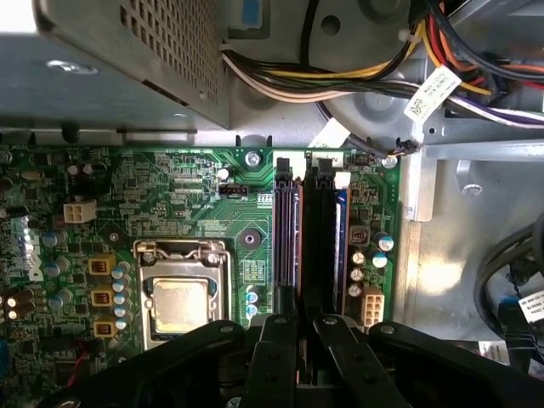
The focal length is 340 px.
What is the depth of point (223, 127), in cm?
16.4
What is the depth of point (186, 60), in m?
0.092
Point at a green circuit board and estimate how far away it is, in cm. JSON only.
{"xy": [155, 193], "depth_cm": 18.1}
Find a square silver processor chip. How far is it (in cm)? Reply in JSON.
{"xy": [180, 299], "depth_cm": 18.6}
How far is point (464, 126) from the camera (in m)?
0.179
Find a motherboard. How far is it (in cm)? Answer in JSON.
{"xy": [133, 246], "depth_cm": 18.5}
